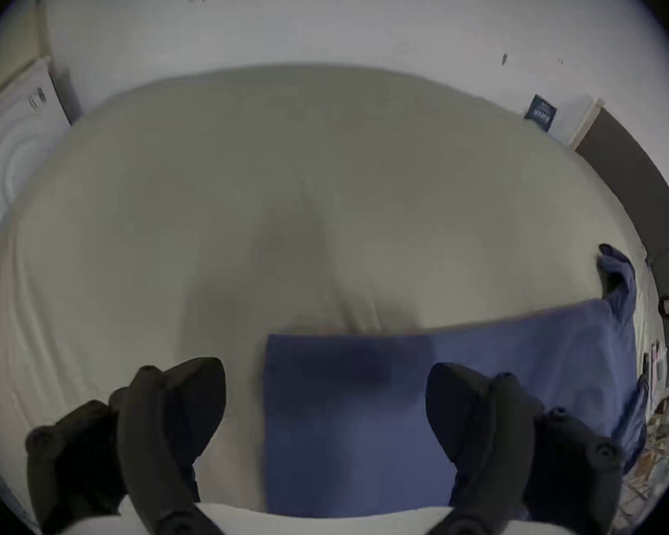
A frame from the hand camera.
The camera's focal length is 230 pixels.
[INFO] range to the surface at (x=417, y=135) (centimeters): 26
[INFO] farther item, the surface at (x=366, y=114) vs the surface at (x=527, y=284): surface at (x=366, y=114)
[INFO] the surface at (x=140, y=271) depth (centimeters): 13
